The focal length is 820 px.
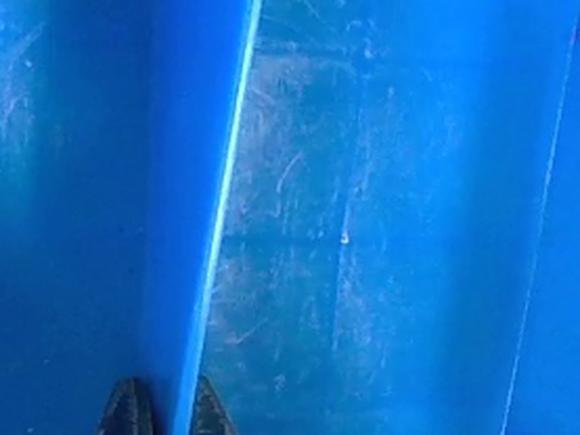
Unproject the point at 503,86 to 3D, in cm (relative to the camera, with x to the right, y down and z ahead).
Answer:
(4.1, -2.5, 17.1)

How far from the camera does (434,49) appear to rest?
0.165 meters

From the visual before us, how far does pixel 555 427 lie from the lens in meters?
0.169

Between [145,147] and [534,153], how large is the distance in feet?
0.262

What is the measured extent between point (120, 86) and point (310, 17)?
0.037 m

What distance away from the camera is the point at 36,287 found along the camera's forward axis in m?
0.145

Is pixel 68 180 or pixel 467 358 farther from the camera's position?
pixel 467 358

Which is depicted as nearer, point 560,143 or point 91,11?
point 91,11

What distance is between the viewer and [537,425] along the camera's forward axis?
173 mm

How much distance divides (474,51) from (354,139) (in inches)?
1.15

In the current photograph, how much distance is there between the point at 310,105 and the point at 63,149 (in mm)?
46

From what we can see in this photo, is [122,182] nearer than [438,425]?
Yes

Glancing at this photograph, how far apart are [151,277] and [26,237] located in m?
0.024

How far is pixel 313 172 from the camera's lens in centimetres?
15.9

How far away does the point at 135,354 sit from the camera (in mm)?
151

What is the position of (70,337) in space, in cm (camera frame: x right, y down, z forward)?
(-4.1, 2.2, 14.8)

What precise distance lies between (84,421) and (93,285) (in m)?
0.027

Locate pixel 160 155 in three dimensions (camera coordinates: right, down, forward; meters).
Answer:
(-0.022, -0.011, 0.141)

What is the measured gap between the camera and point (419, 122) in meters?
0.166

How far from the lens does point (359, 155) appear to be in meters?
0.162

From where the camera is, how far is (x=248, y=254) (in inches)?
6.15
